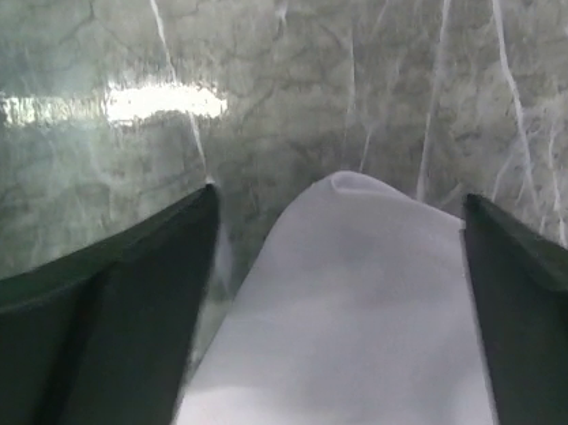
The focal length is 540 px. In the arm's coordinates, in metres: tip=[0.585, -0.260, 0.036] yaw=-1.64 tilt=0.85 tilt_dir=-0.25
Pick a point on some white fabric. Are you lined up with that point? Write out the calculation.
White fabric: at (342, 360)
Going straight down, the gripper lands at: (332, 195)
Offset right in the image ≈ 0.004 m
Offset up in the image ≈ -0.053 m
Image right, in the arm's axes = (cos(yaw), sin(yaw)) = (cos(-1.64), sin(-1.64)) = (-0.069, -0.998)
Image up, in the arm's axes = (-sin(yaw), cos(yaw)) = (0.998, -0.069)
Move = offset right * image right + offset up * image up = 0.004 * (-0.069, -0.998) + (-0.053) * (0.998, -0.069) = (-0.053, 0.000) m
New position = tip + move = (0.585, -0.260) + (-0.053, 0.000) = (0.532, -0.260) m
Length of the move = sqrt((-0.053)^2 + 0.000^2) = 0.053 m
Lined up (within 0.02 m)? 0.053 >= 0.02, so no
